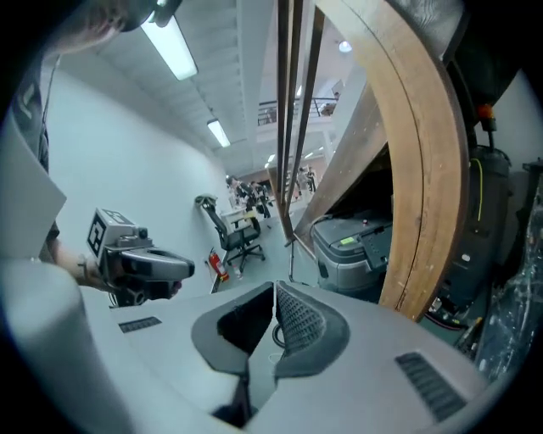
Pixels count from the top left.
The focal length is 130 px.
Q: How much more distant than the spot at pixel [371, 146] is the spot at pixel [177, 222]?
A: 0.820 metres farther.
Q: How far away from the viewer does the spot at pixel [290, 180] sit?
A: Looks like 1.264 metres.
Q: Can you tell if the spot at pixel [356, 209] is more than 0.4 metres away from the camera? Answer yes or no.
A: yes
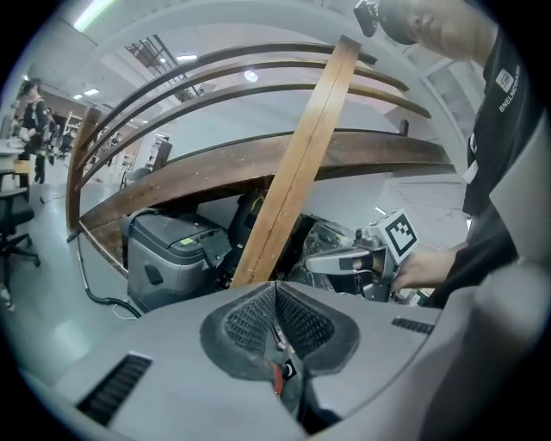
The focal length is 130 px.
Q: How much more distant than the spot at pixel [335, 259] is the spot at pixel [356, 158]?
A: 0.487 metres farther.
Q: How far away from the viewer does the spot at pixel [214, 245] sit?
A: Looks like 0.744 metres.
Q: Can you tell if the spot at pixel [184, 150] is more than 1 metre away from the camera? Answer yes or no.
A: yes
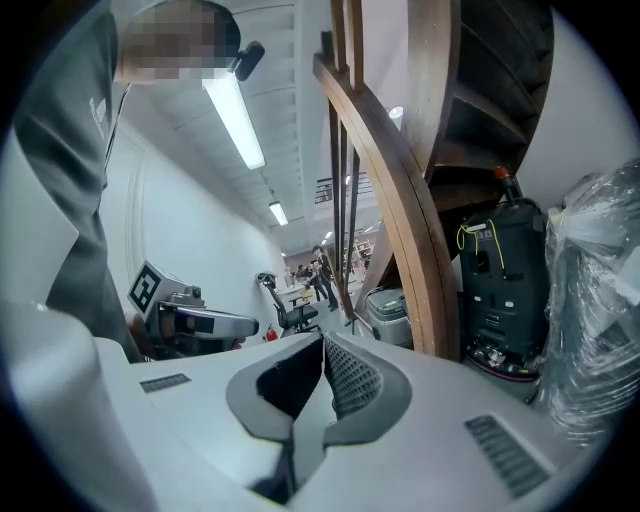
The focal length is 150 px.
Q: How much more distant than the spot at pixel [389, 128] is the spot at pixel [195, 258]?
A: 0.536 metres farther.
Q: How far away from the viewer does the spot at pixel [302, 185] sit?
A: Looks like 2.557 metres.
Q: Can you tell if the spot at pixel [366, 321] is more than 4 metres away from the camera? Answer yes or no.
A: no
